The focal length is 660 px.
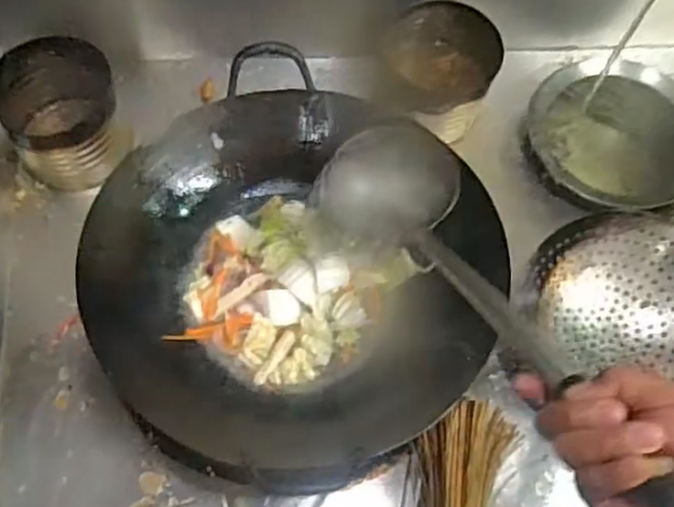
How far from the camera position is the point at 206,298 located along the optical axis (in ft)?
2.439

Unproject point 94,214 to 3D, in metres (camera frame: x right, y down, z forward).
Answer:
(-0.253, -0.037, 0.685)

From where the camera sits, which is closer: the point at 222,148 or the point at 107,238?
the point at 107,238

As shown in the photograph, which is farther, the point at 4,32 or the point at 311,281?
the point at 4,32

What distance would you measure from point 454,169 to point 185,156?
30.6cm

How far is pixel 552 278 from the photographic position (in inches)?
32.07

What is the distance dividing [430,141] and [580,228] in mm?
219

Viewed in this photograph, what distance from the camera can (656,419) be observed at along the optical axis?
36.5cm

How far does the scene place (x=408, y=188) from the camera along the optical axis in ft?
2.349

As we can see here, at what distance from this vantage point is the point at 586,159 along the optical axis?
94.7 centimetres

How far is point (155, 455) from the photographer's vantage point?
745 mm

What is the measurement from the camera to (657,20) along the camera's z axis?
109.5 centimetres

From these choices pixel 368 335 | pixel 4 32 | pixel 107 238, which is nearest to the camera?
pixel 107 238

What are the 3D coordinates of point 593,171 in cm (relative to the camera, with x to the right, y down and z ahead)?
(34.6, -10.3, 94.1)

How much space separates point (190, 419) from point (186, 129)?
0.331 meters

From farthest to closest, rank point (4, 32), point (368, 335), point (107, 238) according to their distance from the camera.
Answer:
point (4, 32) → point (368, 335) → point (107, 238)

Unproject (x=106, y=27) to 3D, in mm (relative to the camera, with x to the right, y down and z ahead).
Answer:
(-336, -318, 999)

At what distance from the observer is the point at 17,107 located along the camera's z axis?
0.864 metres

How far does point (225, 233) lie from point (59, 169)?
27.8 cm

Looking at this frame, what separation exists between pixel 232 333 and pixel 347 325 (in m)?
0.133

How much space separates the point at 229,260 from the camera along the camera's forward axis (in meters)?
0.774

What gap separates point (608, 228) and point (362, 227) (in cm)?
29.6

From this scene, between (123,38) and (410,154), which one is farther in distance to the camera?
(123,38)
